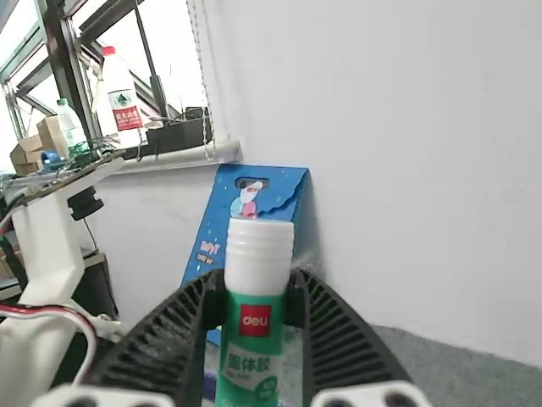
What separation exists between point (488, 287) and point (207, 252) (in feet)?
1.218

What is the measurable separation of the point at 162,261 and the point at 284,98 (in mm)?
511

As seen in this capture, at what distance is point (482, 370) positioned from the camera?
1.320 feet

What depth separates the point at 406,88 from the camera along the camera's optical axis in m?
0.401

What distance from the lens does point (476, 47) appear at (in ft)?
1.147

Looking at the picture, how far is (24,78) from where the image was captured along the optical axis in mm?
1542

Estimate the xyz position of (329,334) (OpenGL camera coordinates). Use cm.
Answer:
(1.2, -3.3, -9.6)

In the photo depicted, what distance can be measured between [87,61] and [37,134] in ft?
0.963

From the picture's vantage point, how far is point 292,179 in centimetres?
51.0

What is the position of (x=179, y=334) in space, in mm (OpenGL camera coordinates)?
(-24, -31, -92)

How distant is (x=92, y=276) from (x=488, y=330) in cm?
105.0

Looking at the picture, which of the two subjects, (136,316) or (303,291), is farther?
(136,316)

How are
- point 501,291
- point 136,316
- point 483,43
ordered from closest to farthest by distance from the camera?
point 483,43, point 501,291, point 136,316

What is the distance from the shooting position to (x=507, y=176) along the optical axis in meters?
0.360

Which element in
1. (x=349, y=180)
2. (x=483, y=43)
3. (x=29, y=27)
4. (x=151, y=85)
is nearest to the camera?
(x=483, y=43)

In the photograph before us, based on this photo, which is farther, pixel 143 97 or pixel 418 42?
pixel 143 97

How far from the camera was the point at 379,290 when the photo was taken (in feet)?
1.624

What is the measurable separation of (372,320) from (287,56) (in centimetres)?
36.4

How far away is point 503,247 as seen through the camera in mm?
381

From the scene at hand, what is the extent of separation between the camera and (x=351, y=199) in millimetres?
483

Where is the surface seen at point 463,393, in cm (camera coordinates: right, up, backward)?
(18.2, -18.7, -37.9)

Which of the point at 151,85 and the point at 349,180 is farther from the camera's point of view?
the point at 151,85
